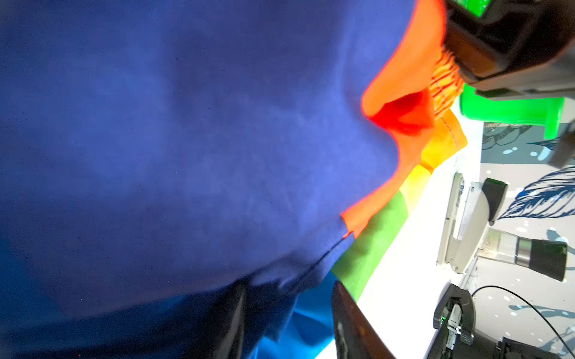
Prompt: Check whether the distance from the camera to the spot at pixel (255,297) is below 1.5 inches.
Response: No.

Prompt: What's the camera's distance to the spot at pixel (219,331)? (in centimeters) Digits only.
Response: 6.6

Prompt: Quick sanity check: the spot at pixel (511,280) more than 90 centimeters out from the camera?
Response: No.

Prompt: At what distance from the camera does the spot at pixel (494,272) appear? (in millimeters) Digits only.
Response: 575

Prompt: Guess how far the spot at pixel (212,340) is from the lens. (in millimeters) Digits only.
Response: 63

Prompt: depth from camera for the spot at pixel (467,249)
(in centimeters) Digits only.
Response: 30.8

